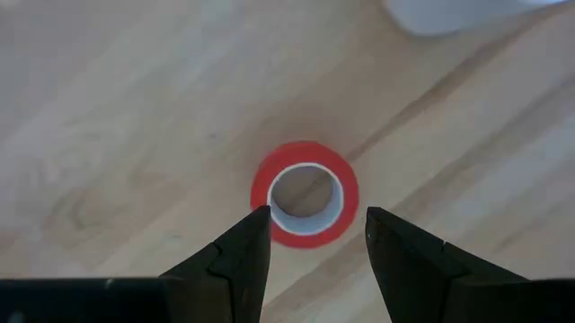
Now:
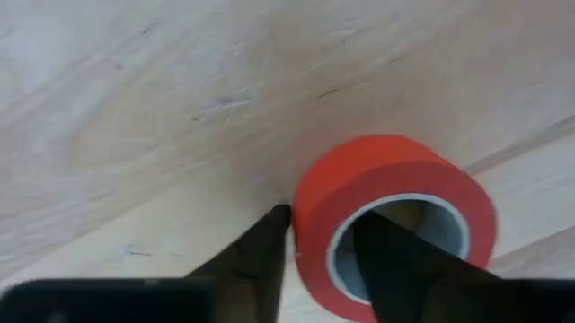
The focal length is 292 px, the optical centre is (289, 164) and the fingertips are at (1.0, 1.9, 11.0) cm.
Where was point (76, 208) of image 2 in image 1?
[137, 213]
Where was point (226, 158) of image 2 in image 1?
[217, 165]
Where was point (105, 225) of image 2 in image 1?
[156, 220]
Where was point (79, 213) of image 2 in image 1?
[139, 215]
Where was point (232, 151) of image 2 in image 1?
[220, 161]
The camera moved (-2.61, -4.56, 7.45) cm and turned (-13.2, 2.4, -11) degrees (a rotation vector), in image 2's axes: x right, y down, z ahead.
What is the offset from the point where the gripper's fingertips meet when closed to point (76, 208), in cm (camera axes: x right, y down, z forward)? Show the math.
Match in image 1: (137, 213)
Lens distortion: small
Corrected for the turn = (137, 213) rotated by (13.2, -2.4, 11) degrees = (121, 114)
Shift in y = 114 - 208 = -94 px
Pixels from centre = 114 - 164 = -50 px
Depth = (focal length × move down - pixels from centre × move ahead) / shift = (292 × (-4.56) - (-50) × 7.45) / (-94) = (-1331.52 - (-372.5)) / (-94) = -959.02 / (-94) = 10.2 cm
Right of the camera = (x - centre x) × depth / focal length = (76 - 289) × 10.2 / 292 = -7.4 cm
Down from the camera = (y - centre y) × depth / focal length = (208 - 164) × 10.2 / 292 = 1.5 cm
From the fingertips = (right, down, depth) - fingertips = (-7.4, 1.5, 10.2) - (1.0, 1.9, 11.0) = (-8.4, -0.4, -0.8) cm
Between the fingers? no
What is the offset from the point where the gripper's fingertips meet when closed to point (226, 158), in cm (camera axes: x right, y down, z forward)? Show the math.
Match in image 1: (217, 165)
Lens distortion: small
Corrected for the turn = (217, 165) rotated by (13.2, -2.4, 11) degrees = (209, 81)
Shift in y = 81 - 158 = -77 px
Pixels from centre = 81 - 164 = -83 px
Depth = (focal length × move down - pixels from centre × move ahead) / shift = (292 × (-4.56) - (-83) × 7.45) / (-77) = (-1331.52 - (-618.35)) / (-77) = -713.17 / (-77) = 9.3 cm
Right of the camera = (x - centre x) × depth / focal length = (226 - 289) × 9.3 / 292 = -2.0 cm
Down from the camera = (y - centre y) × depth / focal length = (158 - 164) × 9.3 / 292 = -0.2 cm
From the fingertips = (right, down, depth) - fingertips = (-2.0, -0.2, 9.3) - (1.0, 1.9, 11.0) = (-3.0, -2.1, -1.7) cm
Between the fingers? no
